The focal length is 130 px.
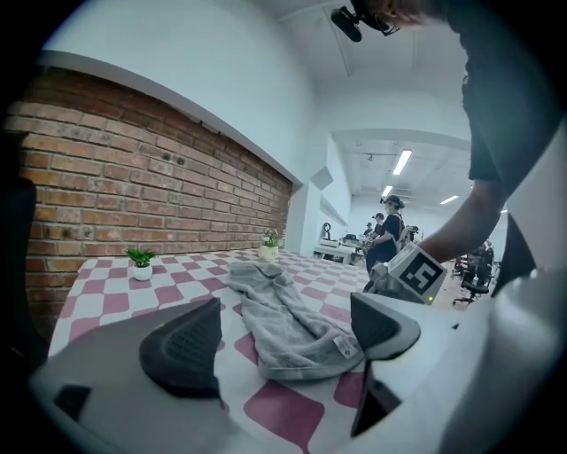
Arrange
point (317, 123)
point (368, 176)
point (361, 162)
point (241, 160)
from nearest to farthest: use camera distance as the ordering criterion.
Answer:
point (241, 160), point (317, 123), point (361, 162), point (368, 176)

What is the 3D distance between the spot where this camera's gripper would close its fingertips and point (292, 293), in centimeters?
30.6

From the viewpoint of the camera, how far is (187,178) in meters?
0.543

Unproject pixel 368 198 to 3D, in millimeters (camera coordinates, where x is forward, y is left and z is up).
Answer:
(4515, -3100, 1220)

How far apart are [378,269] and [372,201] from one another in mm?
5333

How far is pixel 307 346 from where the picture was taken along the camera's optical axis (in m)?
0.189

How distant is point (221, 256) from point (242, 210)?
1.166 feet

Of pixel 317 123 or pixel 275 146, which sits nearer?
pixel 275 146

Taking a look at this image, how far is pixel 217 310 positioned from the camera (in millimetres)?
73

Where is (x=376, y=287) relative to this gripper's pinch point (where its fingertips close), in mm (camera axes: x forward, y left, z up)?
(94, -155, -50)

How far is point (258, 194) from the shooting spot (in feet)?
3.269

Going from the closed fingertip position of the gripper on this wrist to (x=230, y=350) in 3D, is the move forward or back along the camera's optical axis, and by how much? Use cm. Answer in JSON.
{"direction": "forward", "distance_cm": 5.5}

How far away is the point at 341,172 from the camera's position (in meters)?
3.180

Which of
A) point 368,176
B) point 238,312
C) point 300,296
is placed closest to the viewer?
point 238,312

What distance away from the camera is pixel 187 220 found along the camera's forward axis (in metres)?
0.578

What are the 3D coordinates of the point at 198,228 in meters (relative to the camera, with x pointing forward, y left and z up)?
(0.633, 0.468, 0.012)

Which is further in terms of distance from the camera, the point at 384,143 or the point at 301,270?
the point at 384,143

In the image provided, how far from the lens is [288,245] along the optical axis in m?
1.400

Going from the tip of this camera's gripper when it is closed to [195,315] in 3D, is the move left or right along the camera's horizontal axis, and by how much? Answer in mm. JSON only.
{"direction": "left", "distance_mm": 54}

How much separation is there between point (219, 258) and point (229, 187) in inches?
16.97

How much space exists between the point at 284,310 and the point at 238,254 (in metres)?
0.567

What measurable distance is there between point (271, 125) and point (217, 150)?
1.387 ft

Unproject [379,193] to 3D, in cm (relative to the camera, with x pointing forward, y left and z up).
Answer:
(431.5, -345.9, 137.1)

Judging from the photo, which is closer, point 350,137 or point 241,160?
point 241,160

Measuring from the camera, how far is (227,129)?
0.570 m

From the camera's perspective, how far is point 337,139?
1.418 m

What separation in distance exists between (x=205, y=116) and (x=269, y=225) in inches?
35.62
